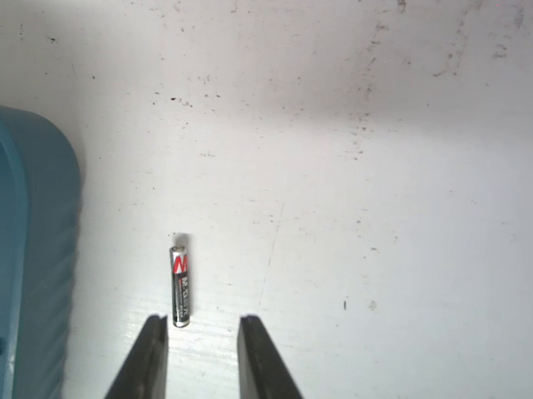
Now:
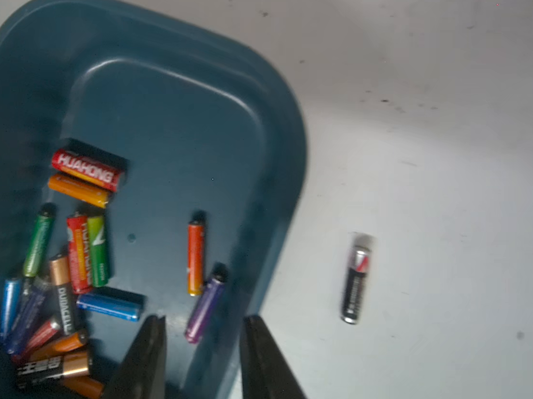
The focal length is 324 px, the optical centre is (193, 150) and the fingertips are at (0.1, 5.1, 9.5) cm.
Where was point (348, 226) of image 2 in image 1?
[166, 229]
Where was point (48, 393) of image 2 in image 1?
out of view
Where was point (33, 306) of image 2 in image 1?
out of view
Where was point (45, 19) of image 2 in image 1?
out of view
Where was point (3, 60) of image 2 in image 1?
out of view
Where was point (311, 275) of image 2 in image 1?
[142, 284]
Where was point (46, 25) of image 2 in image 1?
out of view
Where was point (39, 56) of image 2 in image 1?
out of view
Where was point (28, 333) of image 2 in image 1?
out of view
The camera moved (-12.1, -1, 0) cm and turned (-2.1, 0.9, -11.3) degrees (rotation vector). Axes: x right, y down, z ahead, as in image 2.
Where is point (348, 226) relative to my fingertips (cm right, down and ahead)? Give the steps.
Match in image 1: (166, 229)
Lens distortion: small
With the camera's turn undone = (166, 229) rotated by (2.1, -0.9, 11.3) degrees = (147, 209)
Shift in x = 147 - 348 = -201 px
Pixels from centre = 147 - 193 = -46 px
Depth = (focal length × move right - pixels from centre × move ahead) / shift = (324 × (-12.1) - (-46) × 0) / (-201) = (-3920.4 - 0) / (-201) = -3920.4 / (-201) = 19.5 cm
Right of the camera ≈ 9.3 cm
Down from the camera ≈ 4.3 cm
Offset = (right, down, depth) - fingertips = (9.3, 4.3, 19.5) - (0.1, 5.1, 9.5) = (9.2, -0.8, 10.0) cm
Between the fingers? no
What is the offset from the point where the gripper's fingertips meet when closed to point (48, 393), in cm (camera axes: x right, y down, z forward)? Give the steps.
Match in image 1: out of view, so can't triangulate
Depth ≈ 21.7 cm
Right of the camera ≈ -9.7 cm
Down from the camera ≈ 15.3 cm
Offset = (right, down, depth) - fingertips = (-9.7, 15.3, 21.7) - (0.1, 5.1, 9.5) = (-9.8, 10.2, 12.2) cm
Between the fingers? no
